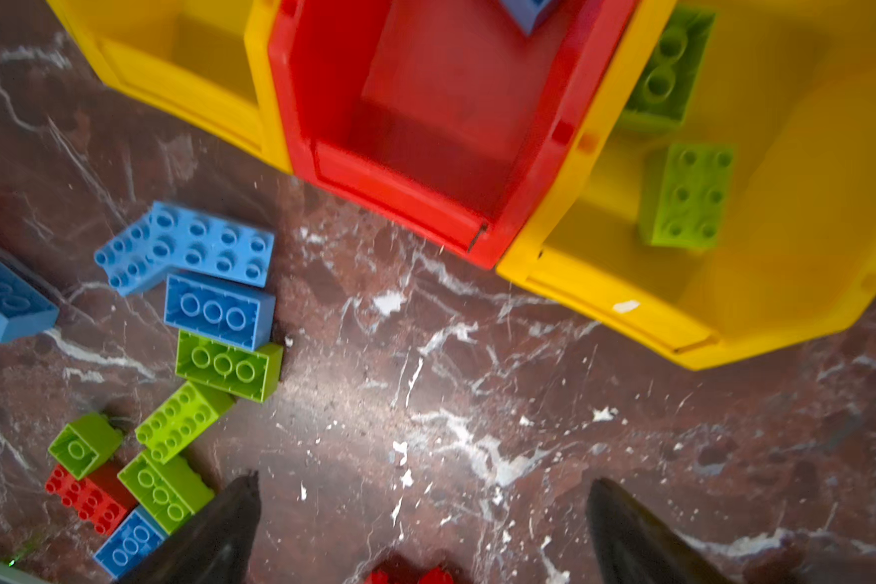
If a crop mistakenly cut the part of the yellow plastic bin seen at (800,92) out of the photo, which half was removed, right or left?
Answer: Right
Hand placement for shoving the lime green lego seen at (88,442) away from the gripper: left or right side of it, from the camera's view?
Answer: Right
